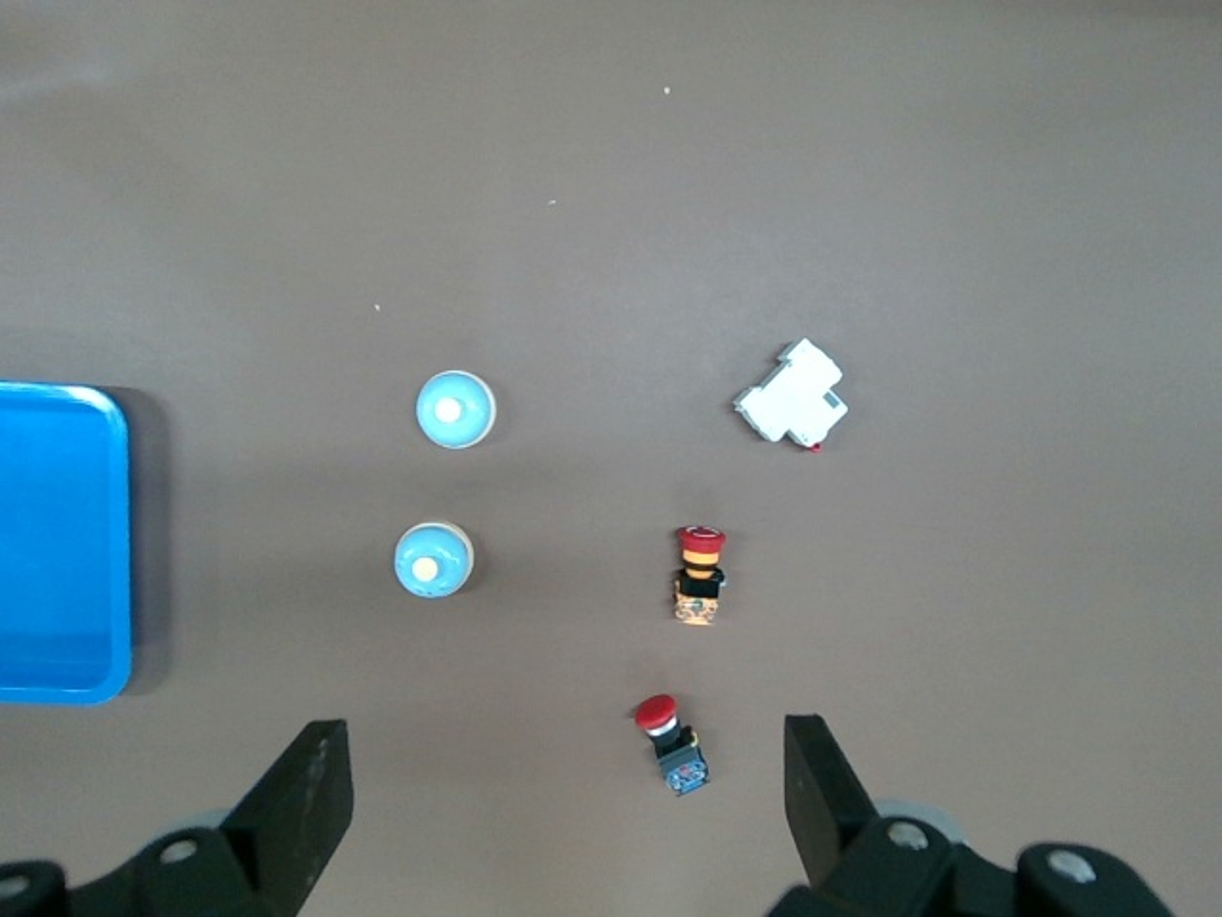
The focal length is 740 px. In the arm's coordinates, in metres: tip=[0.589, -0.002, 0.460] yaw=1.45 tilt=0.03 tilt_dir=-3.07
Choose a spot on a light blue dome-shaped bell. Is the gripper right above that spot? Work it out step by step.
Light blue dome-shaped bell: pixel (455, 405)
Spot straight below the gripper: (600, 483)
Error right in the image ≈ -0.111 m
Error up in the image ≈ 0.067 m
Image right, in the arm's axes = (cos(yaw), sin(yaw)) = (cos(1.45), sin(1.45)) = (0.121, 0.993)
Image up, in the arm's axes = (-sin(yaw), cos(yaw)) = (-0.993, 0.121)
Move = error right × image right + error up × image up = -0.111 × (0.121, 0.993) + 0.067 × (-0.993, 0.121) = (-0.080, -0.102) m
Target = tip + move = (0.589, -0.002) + (-0.080, -0.102) = (0.509, -0.104) m
Length of the move = √((-0.080)² + (-0.102)²) = 0.130 m
Lined up (within 0.02 m)? 0.130 ≥ 0.02, so no
